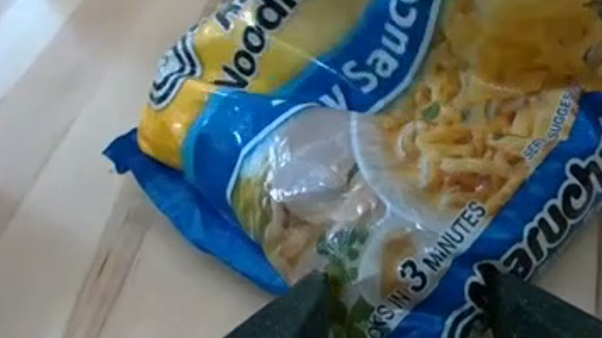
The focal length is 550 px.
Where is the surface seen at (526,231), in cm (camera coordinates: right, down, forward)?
(4.2, 1.2, 9.9)

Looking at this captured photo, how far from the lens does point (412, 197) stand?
0.343 feet

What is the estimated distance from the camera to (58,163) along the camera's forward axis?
0.645 feet

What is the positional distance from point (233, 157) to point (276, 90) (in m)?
0.02

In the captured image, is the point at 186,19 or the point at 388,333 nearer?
the point at 388,333

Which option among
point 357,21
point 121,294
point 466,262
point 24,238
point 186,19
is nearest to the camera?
point 466,262

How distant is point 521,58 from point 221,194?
0.235ft

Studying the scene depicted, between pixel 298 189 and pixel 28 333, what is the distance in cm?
9.3

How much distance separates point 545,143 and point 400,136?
29mm

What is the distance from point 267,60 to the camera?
0.13 meters

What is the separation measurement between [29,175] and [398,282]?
14.9cm

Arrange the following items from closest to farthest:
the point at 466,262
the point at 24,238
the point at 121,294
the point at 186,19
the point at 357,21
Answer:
the point at 466,262 < the point at 357,21 < the point at 121,294 < the point at 24,238 < the point at 186,19

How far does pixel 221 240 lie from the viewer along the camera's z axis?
0.14m

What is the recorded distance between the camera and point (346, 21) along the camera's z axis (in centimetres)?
12.9

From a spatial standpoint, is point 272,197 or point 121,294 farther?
point 121,294

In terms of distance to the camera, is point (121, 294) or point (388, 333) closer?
point (388, 333)

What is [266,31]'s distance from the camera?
135 mm

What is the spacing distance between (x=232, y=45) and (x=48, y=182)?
3.68 inches

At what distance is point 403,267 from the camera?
9.8 cm

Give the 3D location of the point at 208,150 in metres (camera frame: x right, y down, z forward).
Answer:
(-0.021, -0.004, 0.131)

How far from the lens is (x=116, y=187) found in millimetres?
179

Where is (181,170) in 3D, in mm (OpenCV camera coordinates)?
(-29, 1, 142)

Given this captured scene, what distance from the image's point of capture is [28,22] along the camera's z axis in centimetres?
27.1
